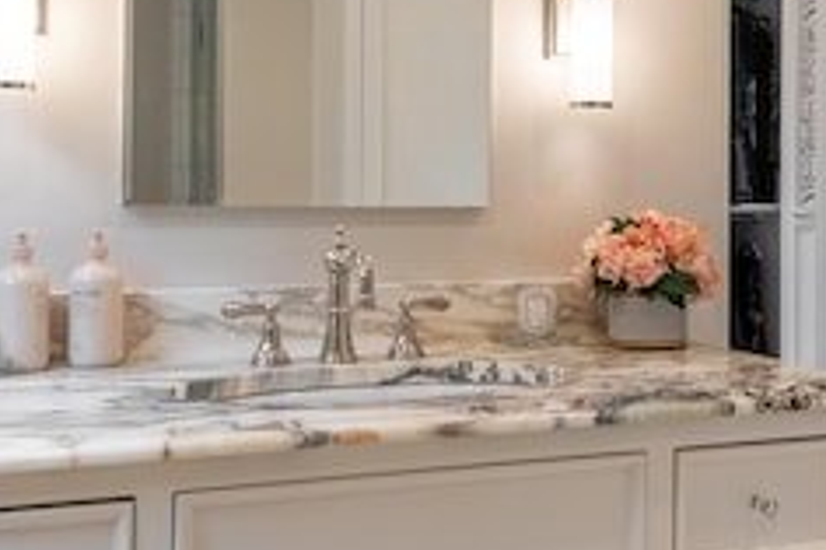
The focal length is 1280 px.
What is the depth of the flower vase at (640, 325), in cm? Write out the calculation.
Endpoints: (603, 321), (688, 323)
Actual size: about 14.8 cm
Size in pixels = sqrt((688 - 603)^2 + (323 - 321)^2) = 85 px
Depth = focal length * actual size / size in pixels = 1280 * 14.8 / 85 = 222.9 cm
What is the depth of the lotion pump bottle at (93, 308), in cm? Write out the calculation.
Endpoints: (96, 231), (96, 368)
Actual size: about 20.6 cm
Size in pixels = 368 - 231 = 137 px
Depth = focal length * actual size / size in pixels = 1280 * 20.6 / 137 = 192.5 cm
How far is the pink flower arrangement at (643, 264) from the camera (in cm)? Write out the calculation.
Endpoints: (582, 251), (718, 270)
Actual size: about 23.3 cm
Size in pixels = sqrt((718 - 582)^2 + (270 - 251)^2) = 137 px
Depth = focal length * actual size / size in pixels = 1280 * 23.3 / 137 = 217.7 cm
